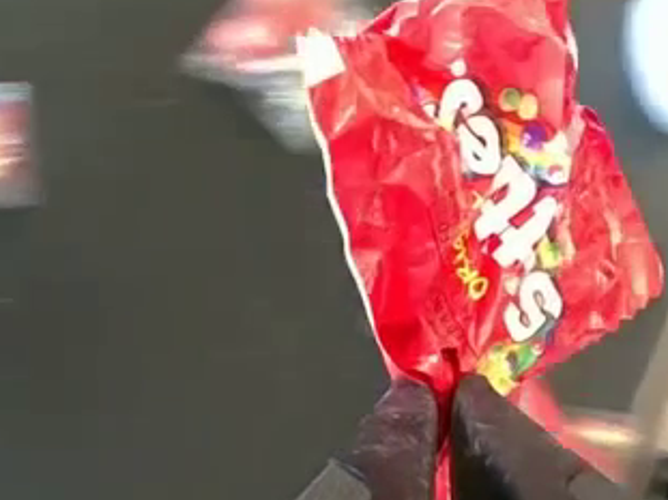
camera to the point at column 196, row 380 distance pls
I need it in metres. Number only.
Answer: 0.257
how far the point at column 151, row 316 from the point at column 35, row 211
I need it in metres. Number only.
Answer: 0.052
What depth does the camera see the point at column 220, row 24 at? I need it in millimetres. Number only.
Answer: 276
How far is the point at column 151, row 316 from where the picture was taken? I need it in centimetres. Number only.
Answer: 25.1
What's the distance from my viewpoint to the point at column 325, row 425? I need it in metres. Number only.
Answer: 0.284
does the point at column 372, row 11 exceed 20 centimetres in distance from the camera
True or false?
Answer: True.
